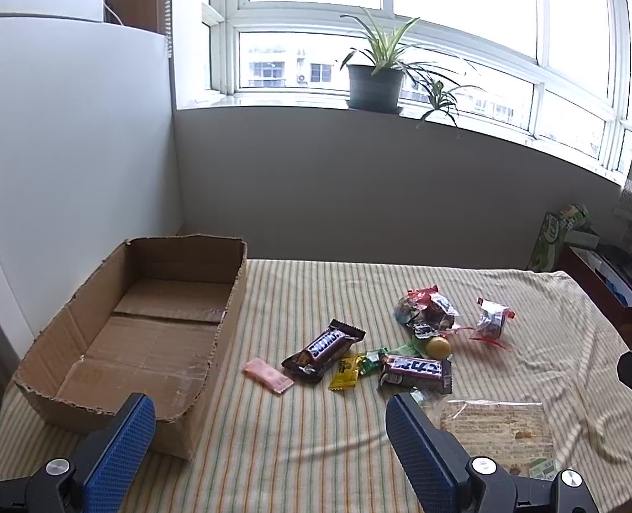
* **the empty cardboard box at 145,345 ↔ the yellow candy at 346,371 distance (cm):** 21
* **the yellow candy at 346,371 depth value (cm):** 30
* **the bagged cake slab at 495,427/the white cabinet at 56,158 farther from lens:** white cabinet
* **the yellow ball at 438,347 range from camera (cm):** 33
